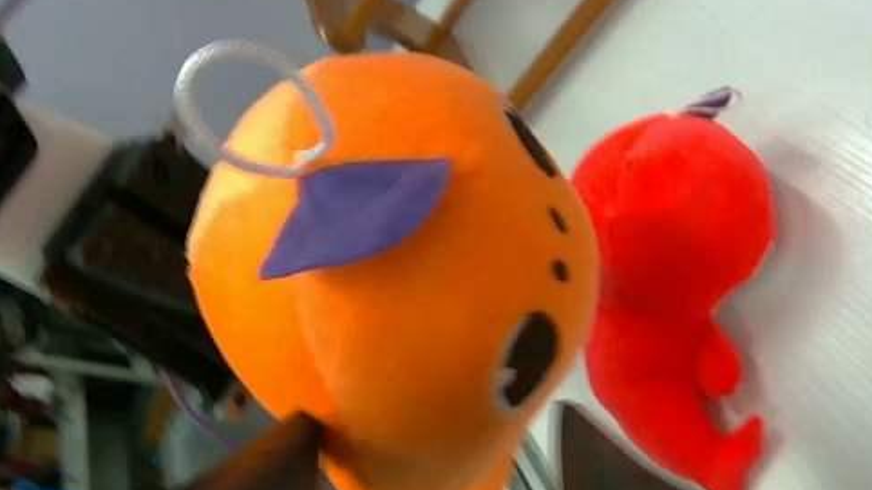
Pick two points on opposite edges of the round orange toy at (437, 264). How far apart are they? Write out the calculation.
True span ≈ 7.9 cm
Opposite edges: (304, 412), (543, 148)
Span in the image = √((543 - 304)² + (412 - 148)²) = 356 px
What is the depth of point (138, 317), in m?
0.247
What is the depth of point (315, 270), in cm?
13.9
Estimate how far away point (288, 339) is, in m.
0.145
